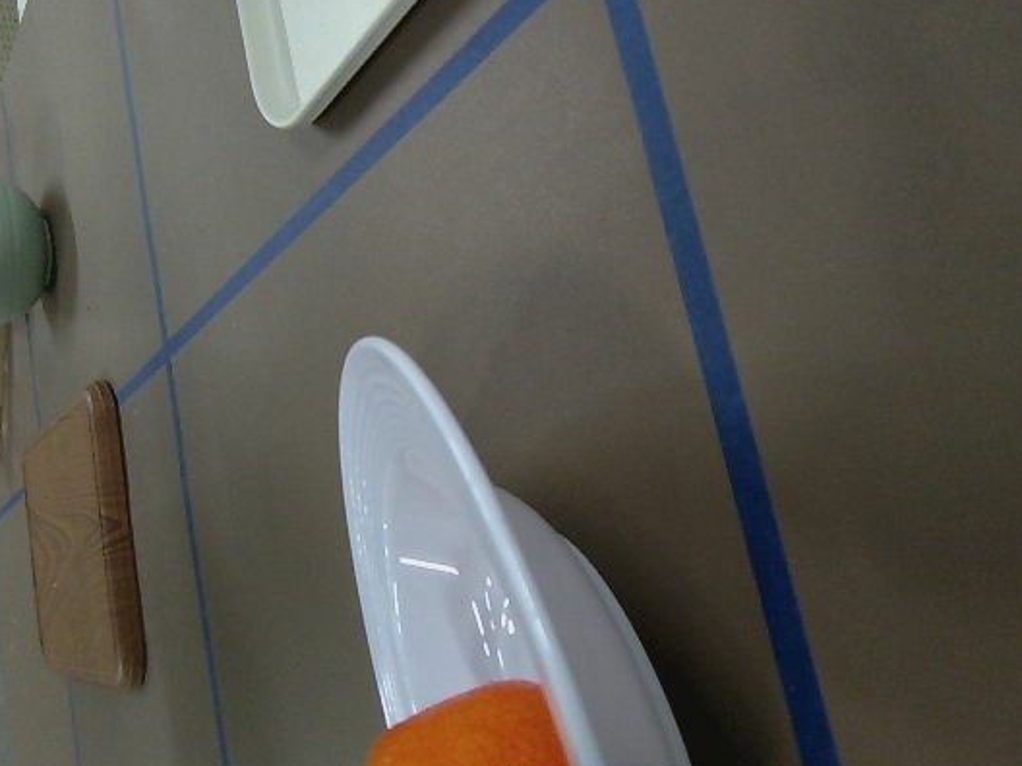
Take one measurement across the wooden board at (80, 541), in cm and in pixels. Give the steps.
Physical span ≈ 20.3 cm
Opposite edges: (66, 411), (97, 682)
Span in the image = √((97 - 66)² + (682 - 411)²) = 273 px
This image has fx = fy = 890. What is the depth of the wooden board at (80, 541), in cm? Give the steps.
Distance = focal length · physical span / span in the image = 890 · 20.3 / 273 = 66.2 cm
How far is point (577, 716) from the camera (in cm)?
15.7
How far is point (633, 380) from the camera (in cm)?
23.3
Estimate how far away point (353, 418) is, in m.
0.31
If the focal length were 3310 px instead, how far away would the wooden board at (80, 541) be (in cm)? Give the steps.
Distance = focal length · physical span / span in the image = 3310 · 20.3 / 273 = 246.1 cm
